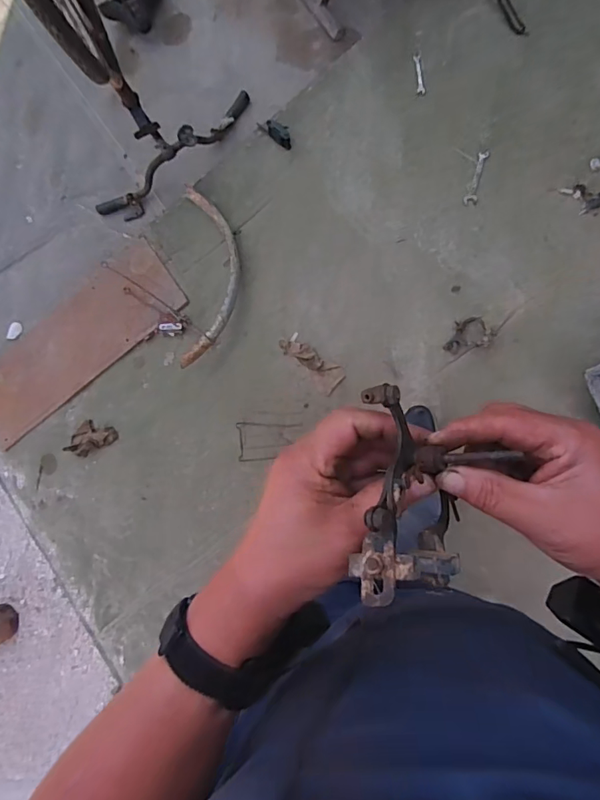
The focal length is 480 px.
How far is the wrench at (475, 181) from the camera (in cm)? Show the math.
Opposite edges: (482, 151), (469, 205)
True size across the view ≈ 14.5 cm
Apparent size = √((482 − 469)² + (205 − 151)²) = 56 px
Distance from the camera = focal length × true size / apparent size = 480 × 14.5 / 56 = 124.3 cm
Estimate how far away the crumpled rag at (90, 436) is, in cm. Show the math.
Opposite edges: (63, 451), (113, 426)
True size across the view ≈ 16.4 cm
Apparent size = √((113 − 63)² + (451 − 426)²) = 56 px
Distance from the camera = focal length × true size / apparent size = 480 × 16.4 / 56 = 140.6 cm
